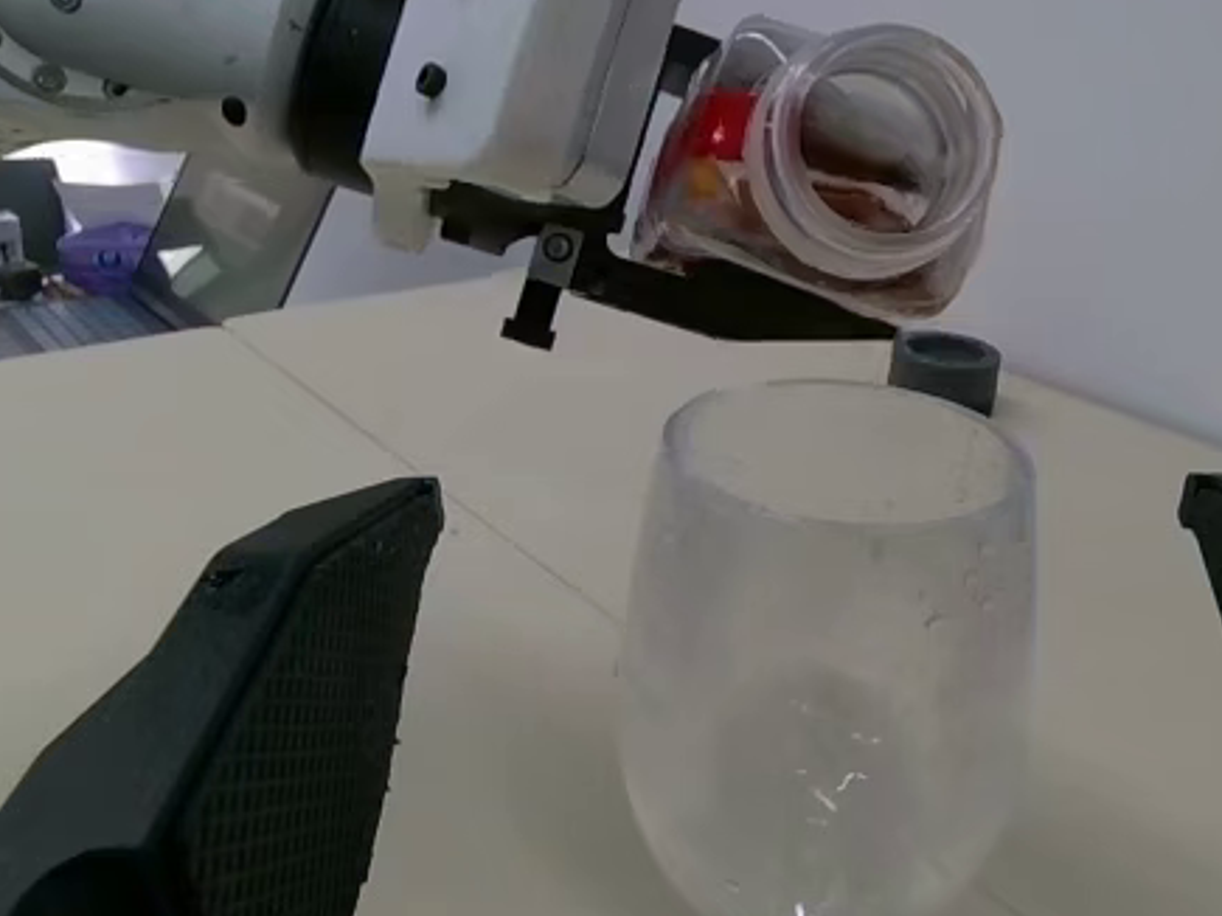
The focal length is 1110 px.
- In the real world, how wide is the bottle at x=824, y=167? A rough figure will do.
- 5 cm
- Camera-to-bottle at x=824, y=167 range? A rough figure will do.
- 17 cm
